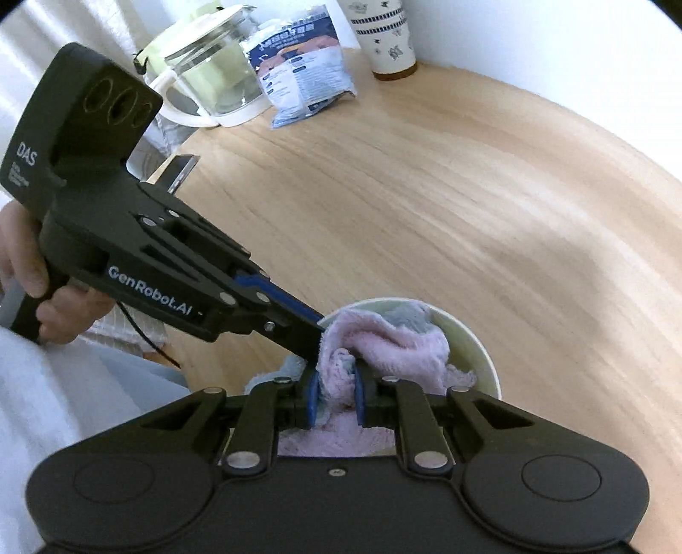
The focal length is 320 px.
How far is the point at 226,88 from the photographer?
387mm

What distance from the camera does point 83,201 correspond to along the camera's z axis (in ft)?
0.271

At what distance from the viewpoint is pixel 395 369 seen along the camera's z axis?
0.401ft

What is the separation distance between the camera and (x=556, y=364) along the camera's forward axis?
0.507 feet

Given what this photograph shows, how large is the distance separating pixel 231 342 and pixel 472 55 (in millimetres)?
393

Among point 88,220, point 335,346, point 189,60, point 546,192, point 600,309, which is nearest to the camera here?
point 88,220

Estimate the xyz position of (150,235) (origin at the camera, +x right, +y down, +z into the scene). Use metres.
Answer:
(-0.071, -0.024, 0.103)

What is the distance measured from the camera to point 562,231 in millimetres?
183

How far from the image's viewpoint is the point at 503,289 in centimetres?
18.6

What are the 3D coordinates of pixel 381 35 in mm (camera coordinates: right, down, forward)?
(49, -317, 286)

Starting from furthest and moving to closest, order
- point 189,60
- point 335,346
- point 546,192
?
point 189,60 > point 546,192 > point 335,346

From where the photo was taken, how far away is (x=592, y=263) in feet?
0.544

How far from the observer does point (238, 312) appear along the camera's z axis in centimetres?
11.5

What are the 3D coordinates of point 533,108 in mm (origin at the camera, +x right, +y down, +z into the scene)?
(193, -189, 234)

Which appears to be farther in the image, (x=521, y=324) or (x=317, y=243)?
(x=317, y=243)

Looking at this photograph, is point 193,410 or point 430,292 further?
point 430,292

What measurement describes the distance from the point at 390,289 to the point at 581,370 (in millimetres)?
138

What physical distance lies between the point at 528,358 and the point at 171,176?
495 mm

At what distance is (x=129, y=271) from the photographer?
86 millimetres

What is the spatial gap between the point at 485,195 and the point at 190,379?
0.276m

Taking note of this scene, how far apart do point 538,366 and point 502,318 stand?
0.038 meters

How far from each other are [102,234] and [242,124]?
413mm

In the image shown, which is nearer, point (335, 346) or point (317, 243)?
point (335, 346)
